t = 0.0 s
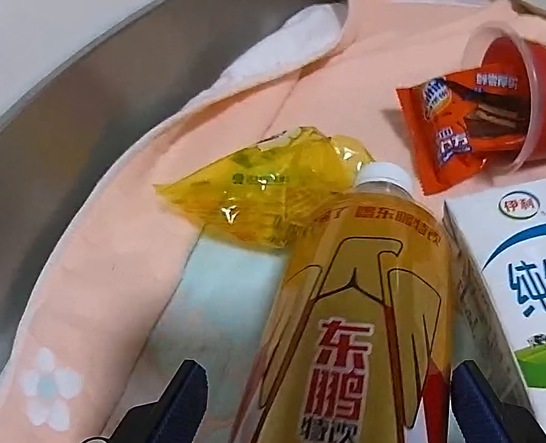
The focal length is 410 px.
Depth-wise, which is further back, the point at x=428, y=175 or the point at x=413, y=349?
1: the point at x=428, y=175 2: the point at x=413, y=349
1

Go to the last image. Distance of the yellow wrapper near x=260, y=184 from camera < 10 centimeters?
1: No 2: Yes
1

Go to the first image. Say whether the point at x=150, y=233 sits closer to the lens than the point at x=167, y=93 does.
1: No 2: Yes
2

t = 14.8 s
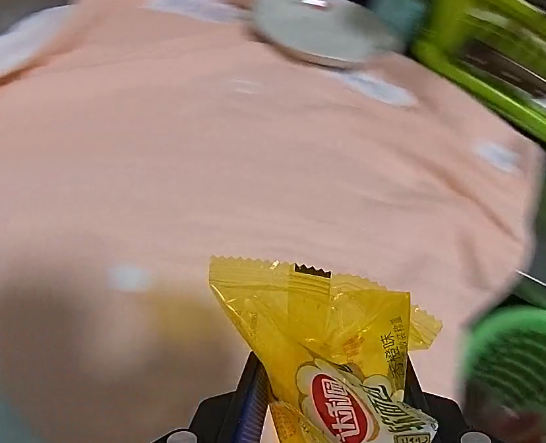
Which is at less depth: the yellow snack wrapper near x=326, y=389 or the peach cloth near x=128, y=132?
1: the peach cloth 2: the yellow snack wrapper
2

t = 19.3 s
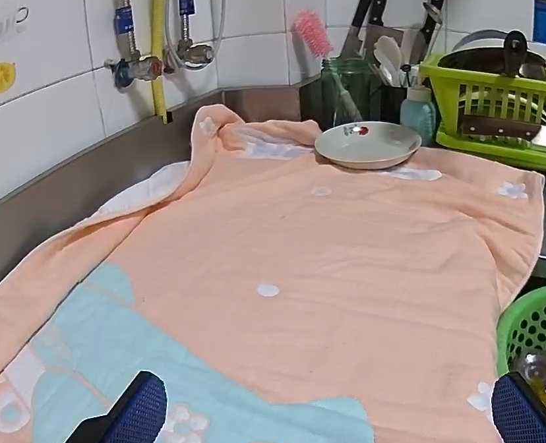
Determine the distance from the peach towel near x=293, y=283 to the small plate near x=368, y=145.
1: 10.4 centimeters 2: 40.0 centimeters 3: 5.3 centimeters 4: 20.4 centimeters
2

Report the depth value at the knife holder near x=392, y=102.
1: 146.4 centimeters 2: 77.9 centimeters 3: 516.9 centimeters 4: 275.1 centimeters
2

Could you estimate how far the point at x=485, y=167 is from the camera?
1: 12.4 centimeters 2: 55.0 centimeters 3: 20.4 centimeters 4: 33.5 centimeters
2

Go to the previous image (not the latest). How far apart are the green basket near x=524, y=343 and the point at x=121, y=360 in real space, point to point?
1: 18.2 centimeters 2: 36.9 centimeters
2

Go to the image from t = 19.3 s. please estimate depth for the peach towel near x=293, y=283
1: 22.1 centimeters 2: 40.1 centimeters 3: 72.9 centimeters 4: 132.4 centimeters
2

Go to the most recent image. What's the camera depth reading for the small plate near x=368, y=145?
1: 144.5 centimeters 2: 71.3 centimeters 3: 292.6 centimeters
2

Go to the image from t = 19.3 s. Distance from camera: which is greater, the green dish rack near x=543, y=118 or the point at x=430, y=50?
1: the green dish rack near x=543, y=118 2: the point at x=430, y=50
2

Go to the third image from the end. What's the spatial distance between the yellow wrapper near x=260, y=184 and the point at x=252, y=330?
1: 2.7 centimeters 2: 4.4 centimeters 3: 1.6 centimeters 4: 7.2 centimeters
4

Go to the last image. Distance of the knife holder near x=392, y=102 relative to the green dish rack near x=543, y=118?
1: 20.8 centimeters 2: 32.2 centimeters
2

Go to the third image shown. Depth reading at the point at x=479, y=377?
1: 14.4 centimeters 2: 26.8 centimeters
2

